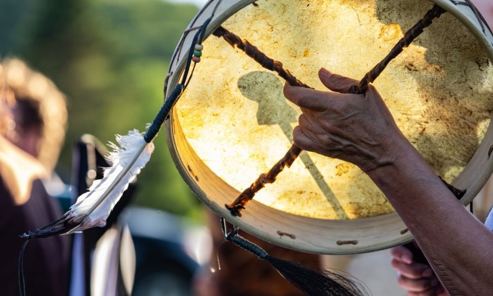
Check whether the distance from the camera to the white feather is below 44 centimetres.
=> Nope
Give me the direct distance from the white feather at 112,181 to the rope tie on drum at 295,81.
=> Around 24.0 centimetres, point to point.
Would you say the surface at 221,146 or the surface at 354,133 is farther from the camera?
=> My answer is the surface at 221,146.
Tell me how far into the scene the rope tie on drum at 295,81 sits, measured from the camera.
=> Somewhere near 90.7 centimetres.
Tell me how far into the scene the surface at 457,54 sits, measured from the camera.
=> Maybe 90.8 centimetres.
What's the camera's distance to the surface at 417,221?
=> Roughly 82.6 centimetres.
Could you tell me how far apart the surface at 354,133 and the surface at 457,54 really are?
=> They're about 17.3 centimetres apart.
Measure how far the surface at 221,146 and the surface at 417,221 are from each other.
=> That's roughly 28.3 centimetres.
